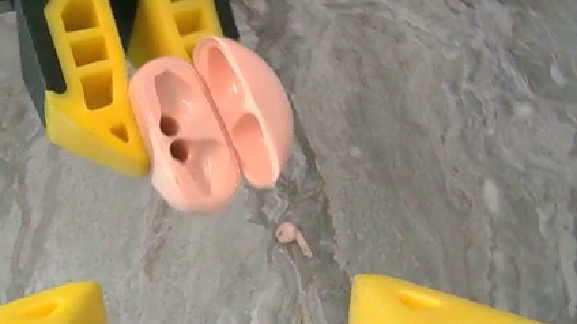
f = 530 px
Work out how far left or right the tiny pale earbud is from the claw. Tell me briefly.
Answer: About 0.05 metres right, I think.
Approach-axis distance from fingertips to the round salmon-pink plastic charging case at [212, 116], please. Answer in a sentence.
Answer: I'd say 0.07 metres.
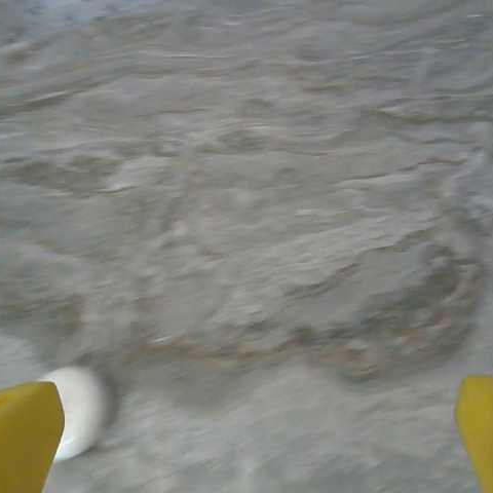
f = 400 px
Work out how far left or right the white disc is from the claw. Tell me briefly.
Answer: About 0.10 metres left, I think.
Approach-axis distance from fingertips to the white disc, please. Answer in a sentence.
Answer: I'd say 0.10 metres.
